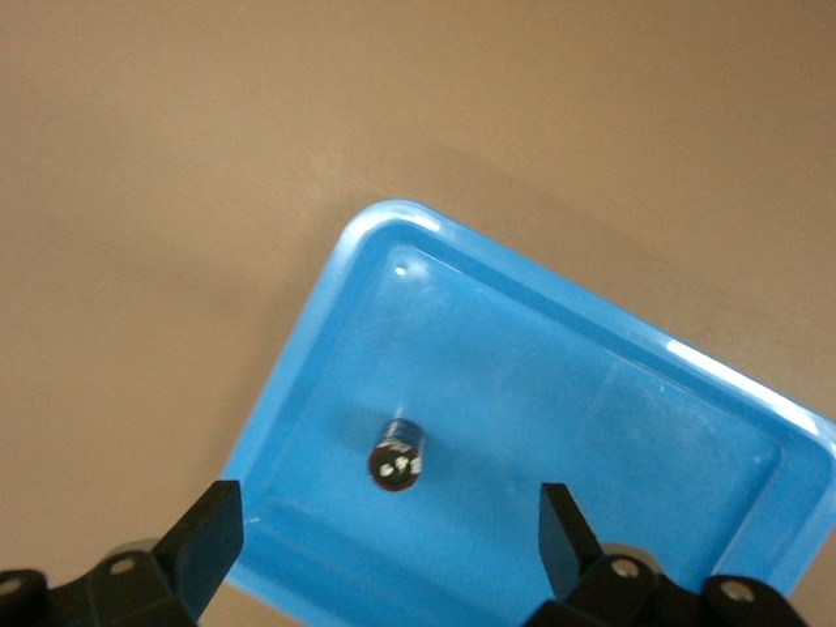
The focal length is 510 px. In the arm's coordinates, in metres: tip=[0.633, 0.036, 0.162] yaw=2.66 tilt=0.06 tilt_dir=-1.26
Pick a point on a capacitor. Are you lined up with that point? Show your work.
Capacitor: pixel (399, 452)
Spot straight below the gripper: (416, 402)
Offset right in the image ≈ -0.009 m
Offset up in the image ≈ -0.018 m
Image right, in the arm's axes = (cos(yaw), sin(yaw)) = (cos(2.66), sin(2.66)) = (-0.886, 0.463)
Image up, in the arm's axes = (-sin(yaw), cos(yaw)) = (-0.463, -0.886)
Move = offset right × image right + offset up × image up = -0.009 × (-0.886, 0.463) + (-0.018) × (-0.463, -0.886) = (0.016, 0.012) m
New position = tip + move = (0.633, 0.036) + (0.016, 0.012) = (0.649, 0.048) m
Length of the move = √(0.016² + 0.012²) = 0.02000 m
Lined up (within 0.02 m)? 0.02000 ≥ 0.02, so no
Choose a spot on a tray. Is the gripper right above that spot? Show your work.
Tray: pixel (614, 393)
Spot straight below the gripper: (416, 402)
Offset right in the image ≈ 0.127 m
Offset up in the image ≈ 0.004 m
Image right, in the arm's axes = (cos(yaw), sin(yaw)) = (cos(2.66), sin(2.66)) = (-0.886, 0.463)
Image up, in the arm's axes = (-sin(yaw), cos(yaw)) = (-0.463, -0.886)
Move = offset right × image right + offset up × image up = 0.127 × (-0.886, 0.463) + 0.004 × (-0.463, -0.886) = (-0.114, 0.055) m
New position = tip + move = (0.633, 0.036) + (-0.114, 0.055) = (0.519, 0.091) m
Length of the move = √((-0.114)² + 0.055²) = 0.127 m
Lined up (within 0.02 m)? 0.127 ≥ 0.02, so no
